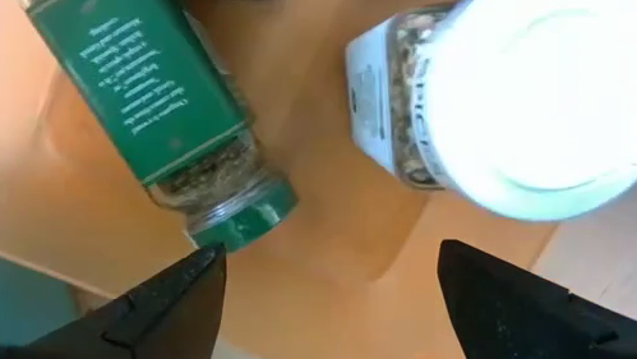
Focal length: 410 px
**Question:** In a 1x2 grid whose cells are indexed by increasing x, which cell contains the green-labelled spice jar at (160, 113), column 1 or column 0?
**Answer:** column 0

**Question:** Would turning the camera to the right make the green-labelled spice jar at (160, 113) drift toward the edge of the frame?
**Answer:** yes

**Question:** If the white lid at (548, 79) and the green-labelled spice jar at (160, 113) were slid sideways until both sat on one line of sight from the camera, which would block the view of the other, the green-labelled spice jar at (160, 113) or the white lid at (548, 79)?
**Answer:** the white lid

